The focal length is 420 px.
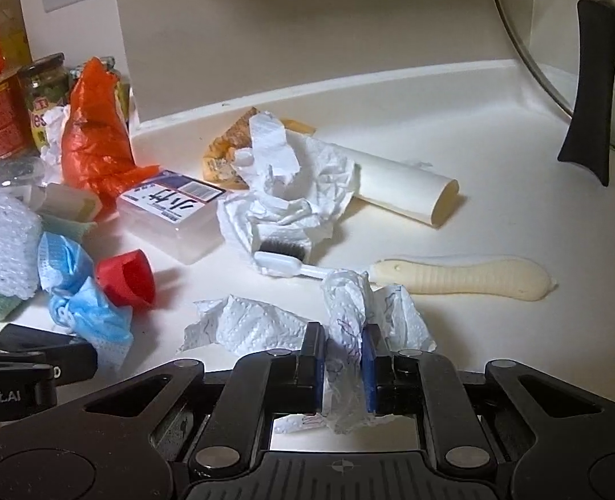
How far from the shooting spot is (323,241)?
28.6 centimetres

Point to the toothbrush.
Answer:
(400, 274)

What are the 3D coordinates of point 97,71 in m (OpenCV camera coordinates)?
(-0.200, -0.163, 0.339)

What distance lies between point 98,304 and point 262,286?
9.7 cm

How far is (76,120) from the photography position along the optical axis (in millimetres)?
325

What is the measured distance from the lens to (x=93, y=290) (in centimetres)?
21.0

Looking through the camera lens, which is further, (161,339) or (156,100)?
(156,100)

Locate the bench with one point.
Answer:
[543,191]

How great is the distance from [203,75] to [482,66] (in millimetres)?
311

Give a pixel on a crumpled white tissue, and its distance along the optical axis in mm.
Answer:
(352, 322), 133 mm

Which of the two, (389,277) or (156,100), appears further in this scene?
(156,100)

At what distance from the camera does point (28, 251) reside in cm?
22.5

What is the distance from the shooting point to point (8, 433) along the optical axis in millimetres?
55

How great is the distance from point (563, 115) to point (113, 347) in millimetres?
501

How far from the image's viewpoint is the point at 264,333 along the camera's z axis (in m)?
0.145

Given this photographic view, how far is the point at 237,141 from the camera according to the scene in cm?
30.8

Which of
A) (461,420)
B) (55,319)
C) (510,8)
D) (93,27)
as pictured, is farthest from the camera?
(93,27)

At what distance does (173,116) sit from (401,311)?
0.289 metres

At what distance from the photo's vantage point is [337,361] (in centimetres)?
12.8

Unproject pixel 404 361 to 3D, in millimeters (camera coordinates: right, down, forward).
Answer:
(23, 27, 98)
